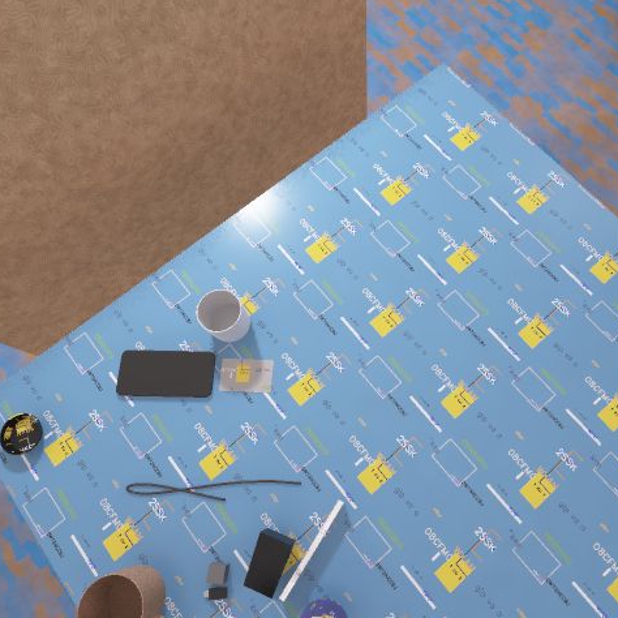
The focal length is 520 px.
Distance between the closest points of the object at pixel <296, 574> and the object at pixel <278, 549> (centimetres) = 1 centimetre
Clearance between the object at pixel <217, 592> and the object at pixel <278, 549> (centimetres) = 2 centimetres
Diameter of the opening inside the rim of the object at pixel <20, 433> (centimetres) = 6 centimetres
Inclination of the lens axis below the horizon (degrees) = 71°
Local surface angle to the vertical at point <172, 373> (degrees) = 90°
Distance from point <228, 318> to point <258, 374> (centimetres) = 11 centimetres
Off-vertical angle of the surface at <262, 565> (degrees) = 56°
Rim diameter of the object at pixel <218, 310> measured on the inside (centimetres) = 7 centimetres
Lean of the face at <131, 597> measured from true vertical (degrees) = 90°
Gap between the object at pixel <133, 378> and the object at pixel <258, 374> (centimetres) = 1 centimetre
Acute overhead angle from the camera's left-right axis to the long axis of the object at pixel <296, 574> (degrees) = 56°
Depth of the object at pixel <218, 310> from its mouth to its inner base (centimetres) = 7 centimetres
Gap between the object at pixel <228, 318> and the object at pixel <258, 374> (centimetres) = 3 centimetres
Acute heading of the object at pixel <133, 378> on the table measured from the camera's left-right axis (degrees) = 3°
